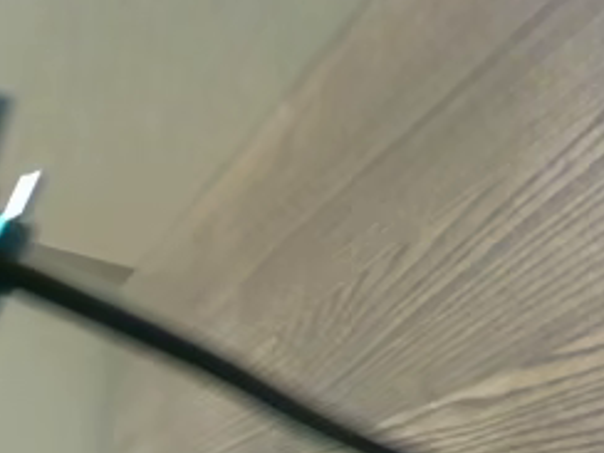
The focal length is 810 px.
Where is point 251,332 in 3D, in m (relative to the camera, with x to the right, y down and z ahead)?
(-0.049, 0.101, 0.758)

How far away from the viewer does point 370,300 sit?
0.602 meters

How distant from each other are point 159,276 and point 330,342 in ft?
1.506

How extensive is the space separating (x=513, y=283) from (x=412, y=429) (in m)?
0.117

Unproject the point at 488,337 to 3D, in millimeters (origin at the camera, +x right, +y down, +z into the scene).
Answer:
(107, 66, 484)

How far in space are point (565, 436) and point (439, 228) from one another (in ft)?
0.570

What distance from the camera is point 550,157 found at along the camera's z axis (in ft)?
1.578

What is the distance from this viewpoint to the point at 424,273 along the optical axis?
0.554 metres

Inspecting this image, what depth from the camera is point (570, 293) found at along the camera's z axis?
44.1 centimetres

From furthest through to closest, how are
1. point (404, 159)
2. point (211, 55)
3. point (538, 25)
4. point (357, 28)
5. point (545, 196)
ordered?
point (211, 55) > point (357, 28) > point (404, 159) > point (538, 25) > point (545, 196)

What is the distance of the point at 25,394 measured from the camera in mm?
1033

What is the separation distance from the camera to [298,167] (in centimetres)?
76.0

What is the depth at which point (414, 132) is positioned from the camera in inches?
23.91

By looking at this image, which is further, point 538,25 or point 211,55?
point 211,55

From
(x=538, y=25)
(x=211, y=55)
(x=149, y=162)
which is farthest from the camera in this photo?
(x=149, y=162)

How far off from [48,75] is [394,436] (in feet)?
1.635

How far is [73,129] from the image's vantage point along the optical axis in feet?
2.836

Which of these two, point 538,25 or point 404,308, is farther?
point 404,308

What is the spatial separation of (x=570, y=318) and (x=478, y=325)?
69mm

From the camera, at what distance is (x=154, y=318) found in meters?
1.006

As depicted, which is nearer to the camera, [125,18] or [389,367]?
[389,367]

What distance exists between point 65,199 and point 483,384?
2.153 ft

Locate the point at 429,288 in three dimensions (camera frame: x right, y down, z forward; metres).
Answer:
(0.082, 0.042, 0.544)
